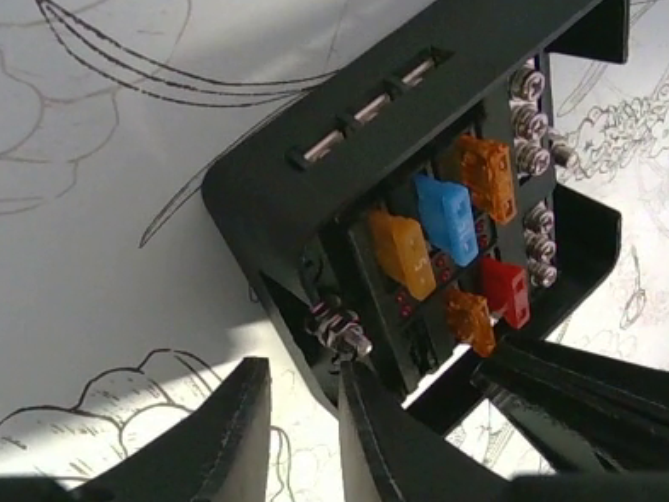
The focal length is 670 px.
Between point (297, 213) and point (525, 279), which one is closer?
point (297, 213)

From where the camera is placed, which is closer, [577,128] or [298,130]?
[298,130]

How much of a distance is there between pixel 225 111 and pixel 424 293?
5.3 centimetres

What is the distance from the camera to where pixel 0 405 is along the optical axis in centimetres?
12.1

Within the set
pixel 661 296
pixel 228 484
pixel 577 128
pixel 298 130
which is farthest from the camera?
pixel 661 296

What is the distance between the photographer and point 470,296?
152 millimetres

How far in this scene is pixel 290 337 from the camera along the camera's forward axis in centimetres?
14.4

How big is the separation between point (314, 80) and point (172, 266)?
0.047 meters

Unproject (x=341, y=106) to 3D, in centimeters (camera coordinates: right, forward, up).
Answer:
(0.1, 12.8, 2.7)

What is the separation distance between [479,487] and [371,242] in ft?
0.203

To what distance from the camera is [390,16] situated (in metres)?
0.143

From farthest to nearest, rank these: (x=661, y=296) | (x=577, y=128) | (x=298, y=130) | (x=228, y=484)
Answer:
(x=661, y=296) → (x=577, y=128) → (x=298, y=130) → (x=228, y=484)

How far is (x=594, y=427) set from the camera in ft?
0.431

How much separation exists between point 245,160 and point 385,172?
0.090 ft

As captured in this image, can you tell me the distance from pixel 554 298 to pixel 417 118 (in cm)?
8.4

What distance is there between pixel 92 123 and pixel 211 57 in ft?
0.080

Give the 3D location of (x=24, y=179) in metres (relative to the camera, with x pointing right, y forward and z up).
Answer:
(-0.050, 0.107, 0.012)

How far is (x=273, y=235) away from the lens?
0.371 ft

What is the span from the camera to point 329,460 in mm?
200

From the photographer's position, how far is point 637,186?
0.829ft

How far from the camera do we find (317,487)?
20.2 centimetres

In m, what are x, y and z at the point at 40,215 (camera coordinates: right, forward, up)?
(-0.050, 0.111, 0.006)

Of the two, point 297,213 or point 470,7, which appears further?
point 470,7
